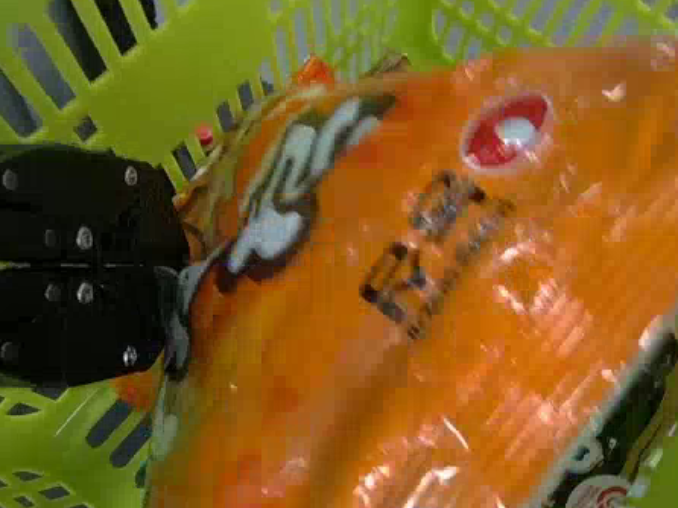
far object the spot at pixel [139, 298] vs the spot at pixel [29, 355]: the spot at pixel [139, 298]
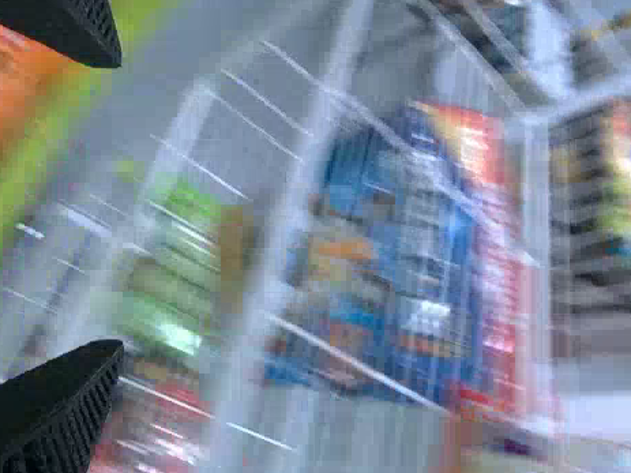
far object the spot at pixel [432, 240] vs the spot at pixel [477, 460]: the spot at pixel [432, 240]
